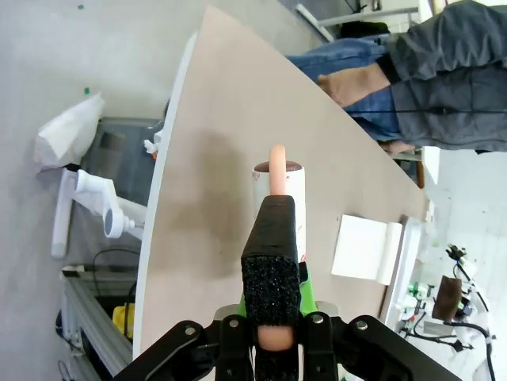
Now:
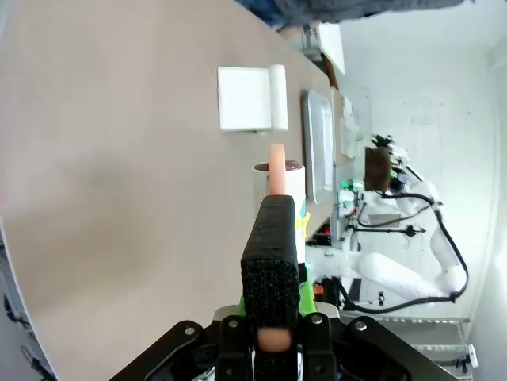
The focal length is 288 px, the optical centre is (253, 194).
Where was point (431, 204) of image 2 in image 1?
[485, 336]
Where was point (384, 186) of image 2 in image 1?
[449, 317]
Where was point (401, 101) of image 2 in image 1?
[481, 209]
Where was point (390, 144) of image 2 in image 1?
[462, 258]
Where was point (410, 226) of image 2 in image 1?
[459, 341]
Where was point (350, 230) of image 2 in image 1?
[403, 333]
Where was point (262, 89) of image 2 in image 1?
[377, 241]
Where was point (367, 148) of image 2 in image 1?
[444, 276]
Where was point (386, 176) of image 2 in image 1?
[454, 307]
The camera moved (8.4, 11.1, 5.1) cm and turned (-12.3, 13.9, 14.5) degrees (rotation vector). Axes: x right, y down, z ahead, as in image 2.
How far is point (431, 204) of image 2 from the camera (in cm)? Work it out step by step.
Same point in image 1: (485, 336)
Lens distortion: too large to triangulate
Depth by eye ~ 108.1 cm
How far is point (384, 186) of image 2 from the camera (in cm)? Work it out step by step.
Same point in image 1: (449, 317)
Lens distortion: too large to triangulate
Depth by eye ~ 97.4 cm
